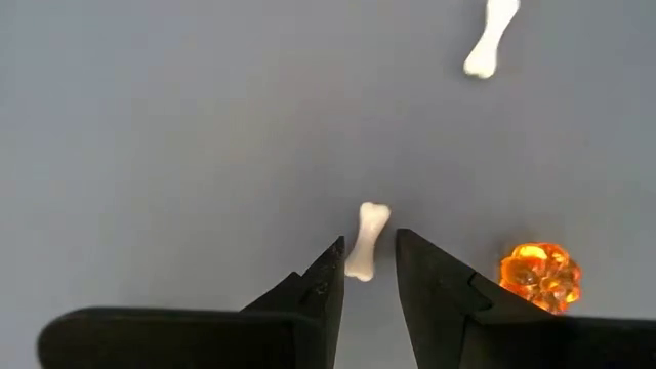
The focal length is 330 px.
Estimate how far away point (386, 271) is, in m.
0.108
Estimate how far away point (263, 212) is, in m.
0.107
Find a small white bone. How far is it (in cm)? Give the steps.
Position in the image: (374, 211)
Edge pixels: (356, 277), (377, 204)
Span in the image = √((377 - 356)² + (277 - 204)²) = 76 px
True span ≈ 2.5 cm
Depth = focal length · true span / span in the image = 330 · 2.5 / 76 = 10.9 cm
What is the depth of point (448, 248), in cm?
10.7
